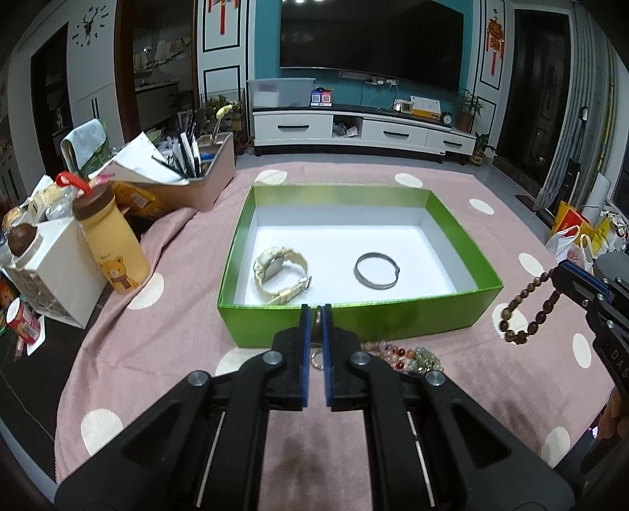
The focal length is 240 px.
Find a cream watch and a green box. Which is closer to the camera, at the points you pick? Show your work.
Cream watch: pixel (269, 263), depth: about 26.5 cm
Green box: pixel (252, 325), depth: about 19.0 cm
Comparison: 19.0 < 26.5
Closer to the camera: green box
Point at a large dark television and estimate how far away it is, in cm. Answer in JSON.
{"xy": [405, 50], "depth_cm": 143.4}
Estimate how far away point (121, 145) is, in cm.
171.2
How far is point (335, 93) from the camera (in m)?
1.762
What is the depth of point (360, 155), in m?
1.839
